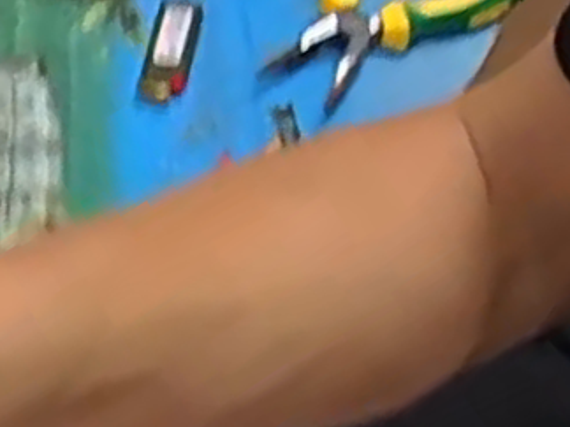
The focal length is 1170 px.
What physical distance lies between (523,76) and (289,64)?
0.188m

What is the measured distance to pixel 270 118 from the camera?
0.522 meters

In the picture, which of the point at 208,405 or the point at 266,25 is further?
the point at 266,25

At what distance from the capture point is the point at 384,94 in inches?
21.22

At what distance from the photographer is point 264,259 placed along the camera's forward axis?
0.293 m

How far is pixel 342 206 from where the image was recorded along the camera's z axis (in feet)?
1.056

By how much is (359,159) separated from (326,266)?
0.172ft

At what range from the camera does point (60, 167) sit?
19.46 inches

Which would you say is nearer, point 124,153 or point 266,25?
point 124,153

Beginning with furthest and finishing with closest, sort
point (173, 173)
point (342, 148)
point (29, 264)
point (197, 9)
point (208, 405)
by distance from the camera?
point (197, 9), point (173, 173), point (342, 148), point (208, 405), point (29, 264)

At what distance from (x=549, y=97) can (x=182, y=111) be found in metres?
0.212

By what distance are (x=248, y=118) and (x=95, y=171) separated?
0.074 meters

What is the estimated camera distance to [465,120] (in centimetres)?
36.4

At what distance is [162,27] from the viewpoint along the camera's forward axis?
544 millimetres

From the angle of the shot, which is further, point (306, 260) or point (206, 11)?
point (206, 11)

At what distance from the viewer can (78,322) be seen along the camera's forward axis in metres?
0.238

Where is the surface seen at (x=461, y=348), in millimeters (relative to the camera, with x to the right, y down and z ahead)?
(53, 40, 353)

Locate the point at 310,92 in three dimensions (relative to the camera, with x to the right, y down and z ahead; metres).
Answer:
(0.012, -0.055, 0.528)

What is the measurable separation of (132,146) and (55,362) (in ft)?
0.935

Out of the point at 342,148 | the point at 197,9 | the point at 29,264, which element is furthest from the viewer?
the point at 197,9

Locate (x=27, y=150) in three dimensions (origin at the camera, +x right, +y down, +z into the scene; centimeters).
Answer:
(-11.2, -2.7, 50.4)

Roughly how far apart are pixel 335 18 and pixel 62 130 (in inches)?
5.39

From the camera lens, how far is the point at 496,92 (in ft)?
1.193
